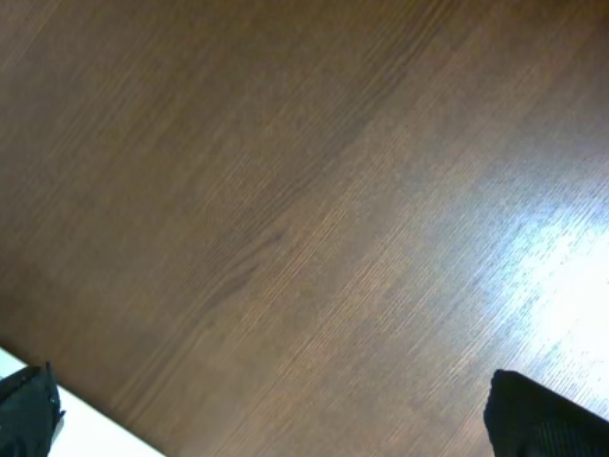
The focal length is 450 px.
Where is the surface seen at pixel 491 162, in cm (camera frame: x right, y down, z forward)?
(15.4, -5.5, 38.7)

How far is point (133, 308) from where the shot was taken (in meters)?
0.38

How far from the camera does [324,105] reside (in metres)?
0.38

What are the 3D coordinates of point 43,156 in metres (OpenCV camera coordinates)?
(-0.224, -0.062, 0.370)

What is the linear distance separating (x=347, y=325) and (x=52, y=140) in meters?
0.30

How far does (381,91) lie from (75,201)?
275 mm

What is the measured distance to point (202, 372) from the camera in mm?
380

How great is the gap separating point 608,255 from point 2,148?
0.52 meters

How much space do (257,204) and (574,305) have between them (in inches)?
10.93

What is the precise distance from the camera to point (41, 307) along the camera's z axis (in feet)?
1.22

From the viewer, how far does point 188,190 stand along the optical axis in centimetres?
37.6

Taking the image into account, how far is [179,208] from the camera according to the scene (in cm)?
37.6

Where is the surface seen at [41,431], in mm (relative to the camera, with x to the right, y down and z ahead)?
(-52, 40, 85)

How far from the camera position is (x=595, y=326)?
39.4 centimetres

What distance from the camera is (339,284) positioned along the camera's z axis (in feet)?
1.26

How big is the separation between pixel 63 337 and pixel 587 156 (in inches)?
18.38

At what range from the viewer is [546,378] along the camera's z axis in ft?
1.29

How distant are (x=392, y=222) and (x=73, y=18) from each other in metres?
0.32
